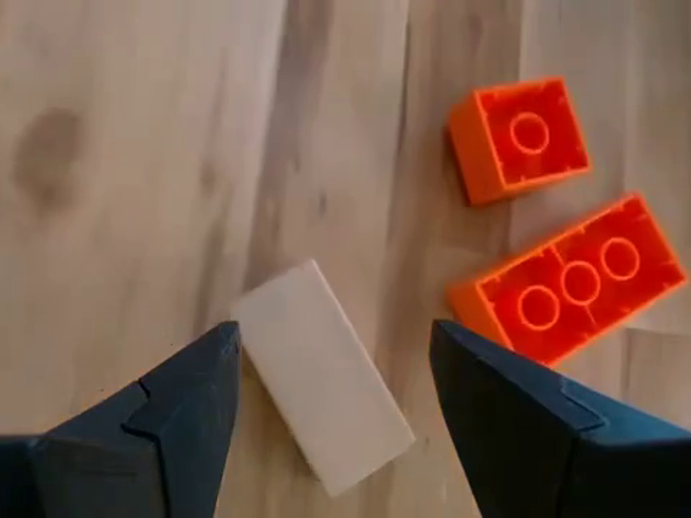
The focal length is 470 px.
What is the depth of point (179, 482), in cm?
6.7
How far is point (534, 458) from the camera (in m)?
0.067
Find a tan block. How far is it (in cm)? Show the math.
Position in the image: (321, 377)
Opposite edges: (266, 282), (374, 471)
Size in the image = sqrt((374 - 266)**2 + (471 - 282)**2) = 218 px
Real size ~ 6.2 cm
Distance from the camera = focal length * real size / size in the image = 470 * 6.2 / 218 = 13.4 cm
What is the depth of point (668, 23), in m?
0.185
